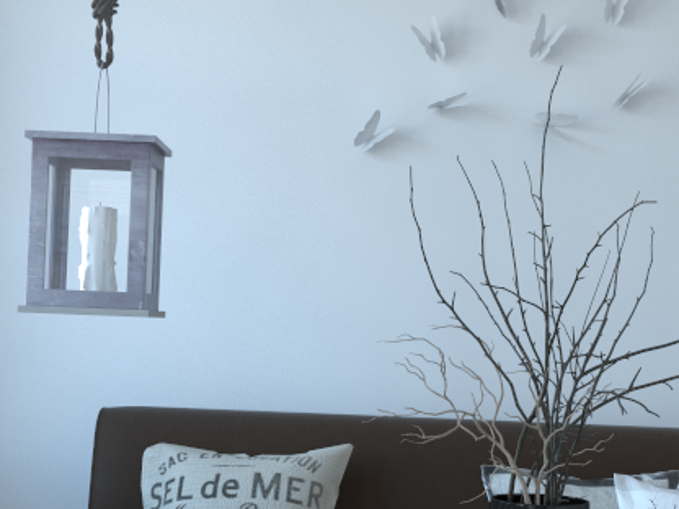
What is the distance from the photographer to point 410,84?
390 centimetres

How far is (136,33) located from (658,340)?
5.34 feet

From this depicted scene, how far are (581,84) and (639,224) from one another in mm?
406

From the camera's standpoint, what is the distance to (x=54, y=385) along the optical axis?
3922mm

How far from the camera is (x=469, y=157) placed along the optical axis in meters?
3.88

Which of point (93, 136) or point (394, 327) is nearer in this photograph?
point (93, 136)

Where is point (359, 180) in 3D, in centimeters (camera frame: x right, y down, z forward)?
(6, -20, 390)

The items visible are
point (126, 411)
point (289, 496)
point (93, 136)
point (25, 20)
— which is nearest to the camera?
point (93, 136)

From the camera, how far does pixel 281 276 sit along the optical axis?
3.90 metres

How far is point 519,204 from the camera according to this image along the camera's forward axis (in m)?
3.87

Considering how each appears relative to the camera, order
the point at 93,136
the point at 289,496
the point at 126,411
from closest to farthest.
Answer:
the point at 93,136 < the point at 289,496 < the point at 126,411

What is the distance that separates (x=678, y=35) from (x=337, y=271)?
3.64ft

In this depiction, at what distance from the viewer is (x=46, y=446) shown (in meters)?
3.92

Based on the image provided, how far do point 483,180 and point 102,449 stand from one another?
1.22 metres

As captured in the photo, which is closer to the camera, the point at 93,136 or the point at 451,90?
the point at 93,136

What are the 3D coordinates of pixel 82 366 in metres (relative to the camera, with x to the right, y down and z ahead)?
(-0.69, 0.30, 3.92)

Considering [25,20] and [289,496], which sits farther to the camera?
[25,20]

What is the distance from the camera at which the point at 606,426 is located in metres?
3.64

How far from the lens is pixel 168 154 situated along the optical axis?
273cm

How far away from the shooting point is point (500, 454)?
3.59 m

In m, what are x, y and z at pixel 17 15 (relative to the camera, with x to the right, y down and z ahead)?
(-0.87, -0.65, 3.98)

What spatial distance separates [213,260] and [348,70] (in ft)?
2.05

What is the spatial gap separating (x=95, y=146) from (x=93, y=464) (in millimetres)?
1332
